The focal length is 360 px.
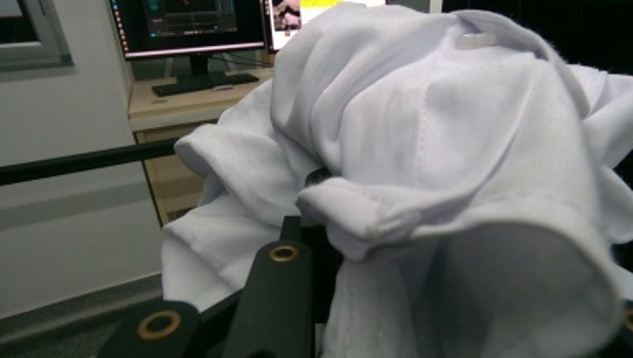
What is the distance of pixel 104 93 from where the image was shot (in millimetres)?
1203

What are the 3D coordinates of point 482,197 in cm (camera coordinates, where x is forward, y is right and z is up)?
(6.9, 3.2, -0.4)

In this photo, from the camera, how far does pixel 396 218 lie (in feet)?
0.234

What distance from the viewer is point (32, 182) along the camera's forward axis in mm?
1187

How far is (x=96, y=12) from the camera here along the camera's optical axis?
113.1 centimetres

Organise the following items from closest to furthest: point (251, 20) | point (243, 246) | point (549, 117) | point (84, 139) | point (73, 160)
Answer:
point (549, 117) → point (243, 246) → point (73, 160) → point (84, 139) → point (251, 20)

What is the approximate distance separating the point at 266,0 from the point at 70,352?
157.1 centimetres

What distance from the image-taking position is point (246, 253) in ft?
0.480

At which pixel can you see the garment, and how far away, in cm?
(437, 144), 8.0 cm

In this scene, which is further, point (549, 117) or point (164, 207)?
point (164, 207)

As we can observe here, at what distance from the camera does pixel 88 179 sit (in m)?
1.241

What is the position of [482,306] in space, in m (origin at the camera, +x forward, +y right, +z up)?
(0.073, 0.034, -0.026)

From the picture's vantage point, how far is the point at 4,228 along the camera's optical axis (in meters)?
1.201

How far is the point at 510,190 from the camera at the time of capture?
66 millimetres

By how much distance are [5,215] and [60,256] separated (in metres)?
0.215

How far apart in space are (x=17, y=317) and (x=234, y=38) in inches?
53.99

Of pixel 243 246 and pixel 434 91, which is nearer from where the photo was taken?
pixel 434 91

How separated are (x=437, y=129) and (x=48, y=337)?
1.695 meters
